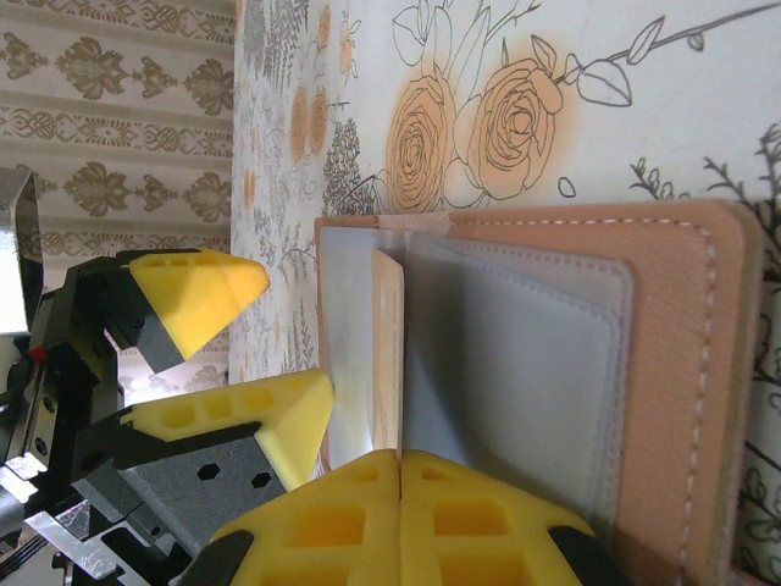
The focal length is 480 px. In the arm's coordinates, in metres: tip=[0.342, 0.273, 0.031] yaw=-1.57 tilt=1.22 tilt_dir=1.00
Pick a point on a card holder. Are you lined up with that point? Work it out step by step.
Card holder: at (516, 365)
Spot straight below the gripper: (471, 464)
Gap right in the image ≈ 0.017 m
Gap up in the image ≈ 0.021 m
Image right, in the arm's axes = (cos(yaw), sin(yaw)) = (cos(-1.57), sin(-1.57)) = (0.001, -1.000)
Image up, in the arm's axes = (-sin(yaw), cos(yaw)) = (1.000, 0.001)
Move = gap right · image right + gap up · image up = 0.017 · (0.001, -1.000) + 0.021 · (1.000, 0.001) = (0.021, -0.017) m
New position = tip + move = (0.342, 0.273) + (0.021, -0.017) = (0.363, 0.256) m
Distance to move = √(0.021² + (-0.017)²) = 0.027 m
Lined up (within 0.02 m)? 0.027 ≥ 0.02, so no
